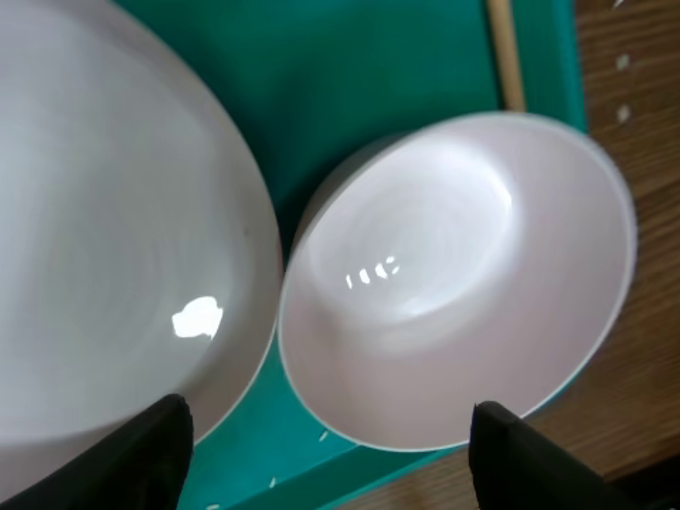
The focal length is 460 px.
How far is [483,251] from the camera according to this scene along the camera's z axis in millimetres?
191

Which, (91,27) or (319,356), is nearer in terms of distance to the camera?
(91,27)

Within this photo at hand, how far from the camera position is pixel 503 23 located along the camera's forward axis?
0.514 feet

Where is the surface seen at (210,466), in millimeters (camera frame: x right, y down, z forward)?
(-61, 99, 214)

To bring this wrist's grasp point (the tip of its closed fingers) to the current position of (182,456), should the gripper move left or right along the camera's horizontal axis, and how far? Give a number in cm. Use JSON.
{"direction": "left", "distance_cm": 2.9}

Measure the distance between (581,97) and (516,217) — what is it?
4.8cm

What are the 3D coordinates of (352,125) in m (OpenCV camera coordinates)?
(0.004, -0.045, 0.162)

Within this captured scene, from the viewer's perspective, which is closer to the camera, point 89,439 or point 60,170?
point 60,170

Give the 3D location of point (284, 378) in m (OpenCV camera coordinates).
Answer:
(-0.025, 0.054, 0.202)

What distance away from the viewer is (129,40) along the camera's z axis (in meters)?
0.135

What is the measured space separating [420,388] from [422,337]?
0.071ft

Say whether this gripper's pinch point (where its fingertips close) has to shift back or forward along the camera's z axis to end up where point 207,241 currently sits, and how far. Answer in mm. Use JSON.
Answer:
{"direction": "forward", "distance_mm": 71}

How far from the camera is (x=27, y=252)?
0.152 metres

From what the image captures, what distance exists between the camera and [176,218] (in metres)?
0.160

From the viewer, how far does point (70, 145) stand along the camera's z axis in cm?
14.3

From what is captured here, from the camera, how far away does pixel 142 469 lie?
72mm

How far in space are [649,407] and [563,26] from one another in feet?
0.759

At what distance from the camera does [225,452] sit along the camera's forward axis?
212 mm

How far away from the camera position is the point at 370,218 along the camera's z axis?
0.575ft

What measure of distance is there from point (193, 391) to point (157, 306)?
41mm

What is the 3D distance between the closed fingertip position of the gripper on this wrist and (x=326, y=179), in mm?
93

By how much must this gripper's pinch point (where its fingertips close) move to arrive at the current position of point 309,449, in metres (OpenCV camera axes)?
(-0.012, 0.061, 0.128)

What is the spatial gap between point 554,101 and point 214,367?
0.538 ft

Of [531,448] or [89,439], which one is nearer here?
[531,448]

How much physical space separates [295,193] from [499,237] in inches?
3.35

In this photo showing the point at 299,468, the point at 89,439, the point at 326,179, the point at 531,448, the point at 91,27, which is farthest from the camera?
the point at 299,468

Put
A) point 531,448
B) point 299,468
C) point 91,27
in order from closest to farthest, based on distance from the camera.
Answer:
1. point 531,448
2. point 91,27
3. point 299,468
